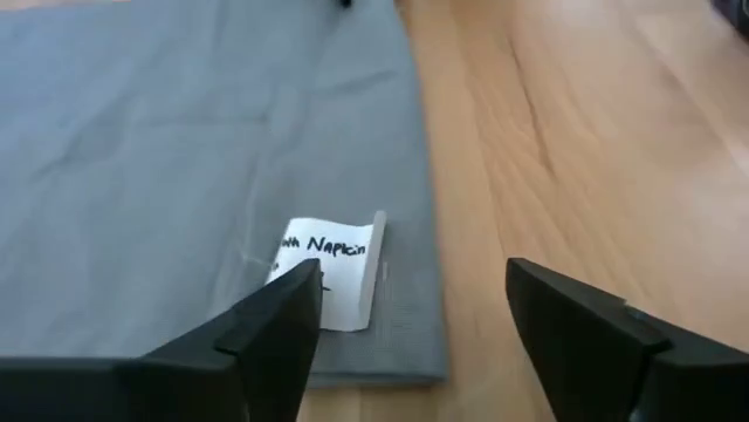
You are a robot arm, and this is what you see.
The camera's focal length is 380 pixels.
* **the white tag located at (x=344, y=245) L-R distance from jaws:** left: 0.022 m
